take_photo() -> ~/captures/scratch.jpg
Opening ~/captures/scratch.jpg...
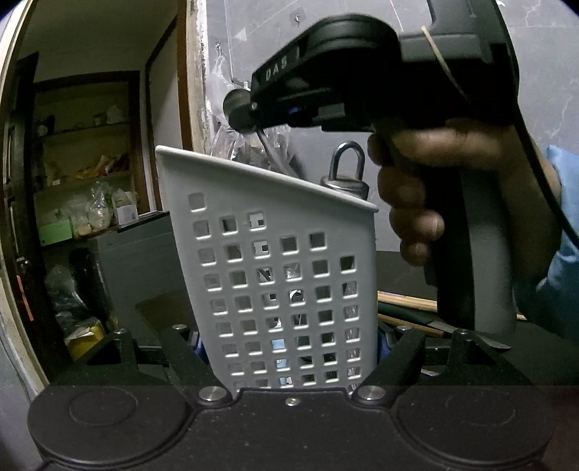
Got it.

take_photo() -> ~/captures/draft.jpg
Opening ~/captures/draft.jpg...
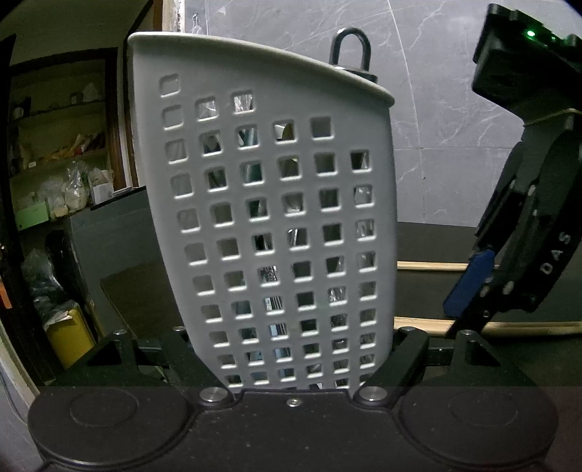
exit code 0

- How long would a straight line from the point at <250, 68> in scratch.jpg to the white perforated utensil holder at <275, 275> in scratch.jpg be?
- Close to 87.6 centimetres.
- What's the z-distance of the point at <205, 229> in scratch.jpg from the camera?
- The point at <205, 229> in scratch.jpg sits about 8.9 centimetres away.
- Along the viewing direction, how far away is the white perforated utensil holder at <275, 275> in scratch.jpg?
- It's roughly 9.0 centimetres from the lens.
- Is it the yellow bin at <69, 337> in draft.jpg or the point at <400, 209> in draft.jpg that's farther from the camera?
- The yellow bin at <69, 337> in draft.jpg is farther.
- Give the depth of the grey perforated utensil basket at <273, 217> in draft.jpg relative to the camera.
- Maybe 7.0 centimetres.
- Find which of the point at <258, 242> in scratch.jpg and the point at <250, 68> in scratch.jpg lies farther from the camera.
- That's the point at <250, 68> in scratch.jpg.
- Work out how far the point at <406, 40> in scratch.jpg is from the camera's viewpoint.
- I'd say 8.3 centimetres.
